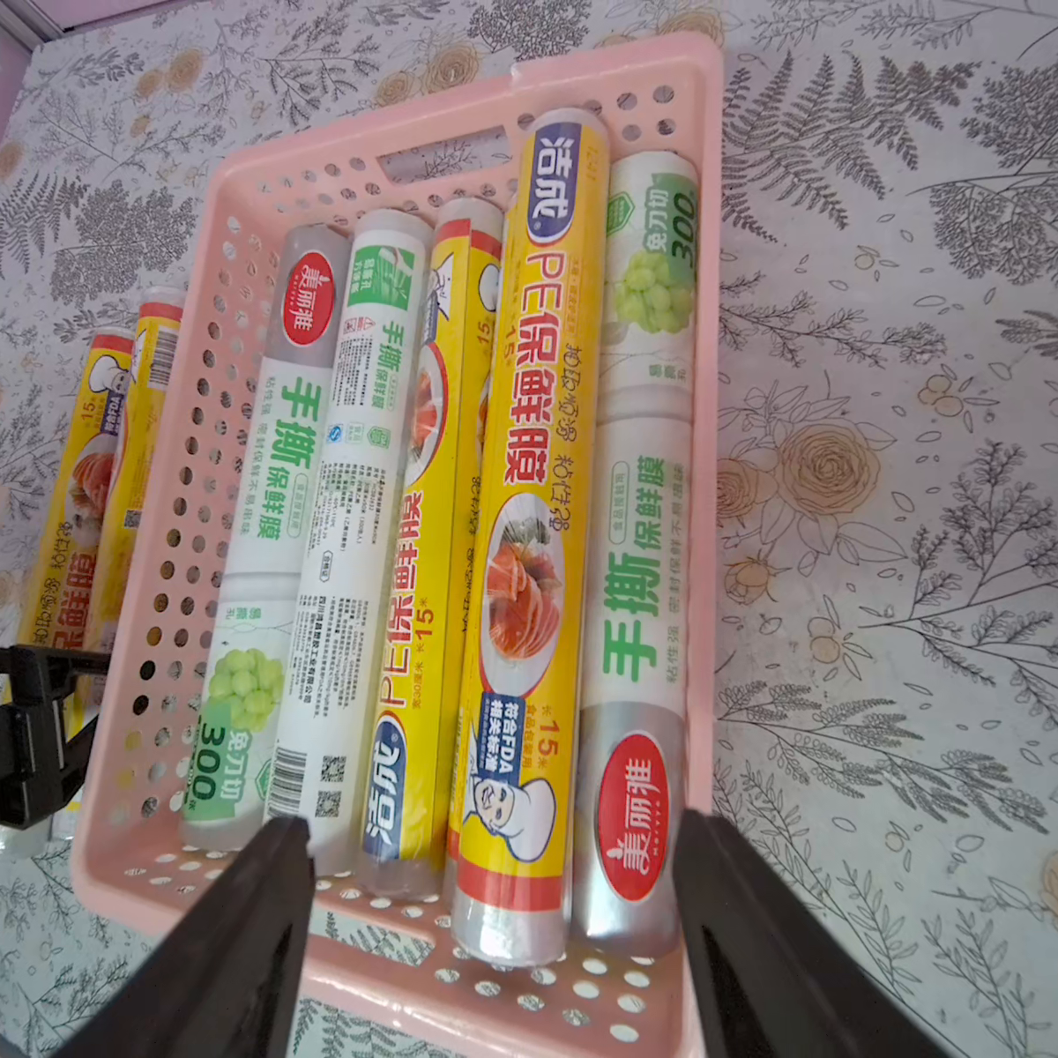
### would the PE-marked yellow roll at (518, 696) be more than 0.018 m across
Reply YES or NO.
YES

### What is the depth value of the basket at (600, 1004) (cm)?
18.6 cm

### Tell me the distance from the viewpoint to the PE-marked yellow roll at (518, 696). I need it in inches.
8.2 in

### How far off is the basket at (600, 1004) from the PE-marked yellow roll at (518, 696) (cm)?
9.1 cm

